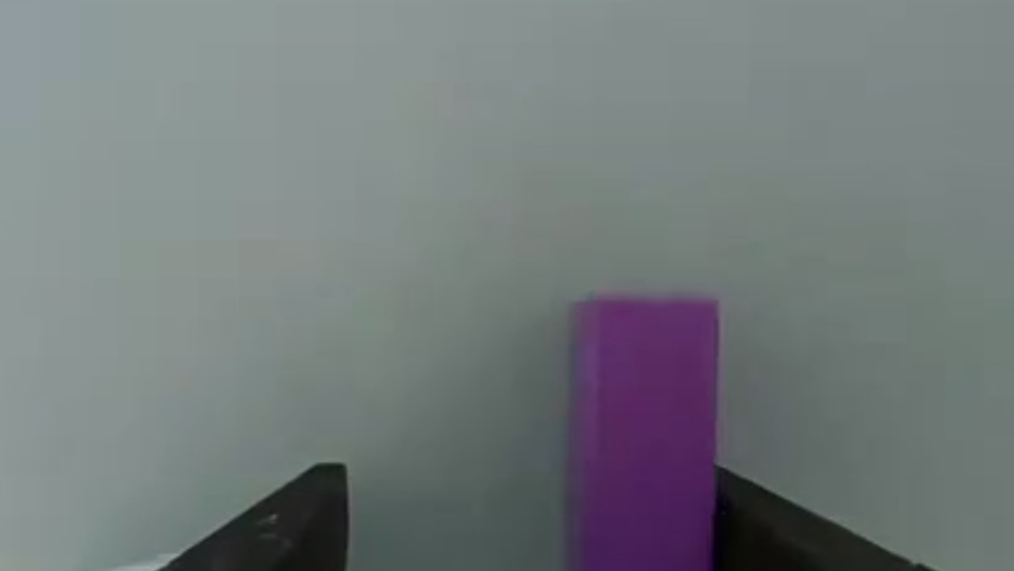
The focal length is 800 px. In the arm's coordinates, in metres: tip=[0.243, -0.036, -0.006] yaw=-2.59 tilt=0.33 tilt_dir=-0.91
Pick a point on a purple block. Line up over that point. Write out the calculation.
Purple block: at (643, 540)
Spot straight below the gripper: (512, 508)
Offset right in the picture ≈ 0.014 m
Offset up in the picture ≈ 0.001 m
Picture right, in the arm's axes = (cos(yaw), sin(yaw)) = (cos(-2.59), sin(-2.59)) = (-0.852, -0.524)
Picture up, in the arm's axes = (-sin(yaw), cos(yaw)) = (0.524, -0.852)
Move = offset right × picture right + offset up × picture up = 0.014 × (-0.852, -0.524) + 0.001 × (0.524, -0.852) = (-0.011, -0.008) m
Target = tip + move = (0.243, -0.036) + (-0.011, -0.008) = (0.232, -0.044) m
Length of the move = √((-0.011)² + (-0.008)²) = 0.014 m
Lined up before the move (within 0.02 m)? 0.014 < 0.02, so yes
